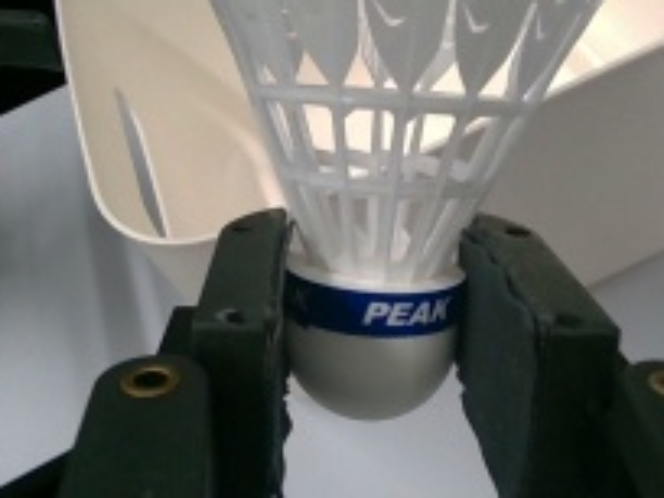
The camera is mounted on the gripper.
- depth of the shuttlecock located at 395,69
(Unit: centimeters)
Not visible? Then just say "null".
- 6.4 centimeters.
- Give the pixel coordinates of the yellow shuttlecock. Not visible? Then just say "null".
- null
